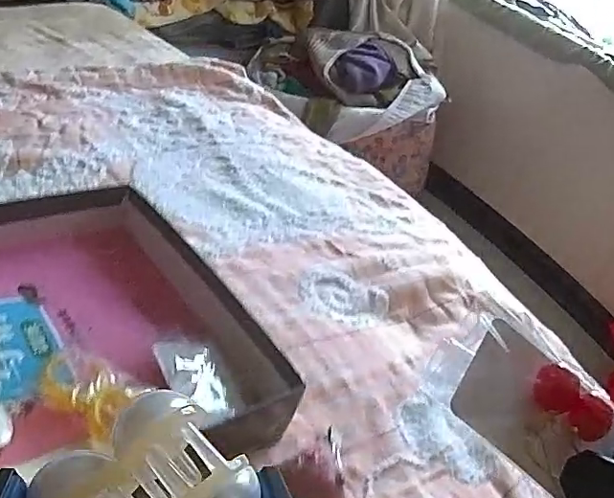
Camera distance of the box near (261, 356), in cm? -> about 33.6 cm
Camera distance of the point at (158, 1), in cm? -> about 155.2 cm
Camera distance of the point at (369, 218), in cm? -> about 58.5 cm
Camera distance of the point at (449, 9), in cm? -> about 178.3 cm
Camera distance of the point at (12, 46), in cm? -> about 80.6 cm
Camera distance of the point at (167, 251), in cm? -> about 40.6 cm
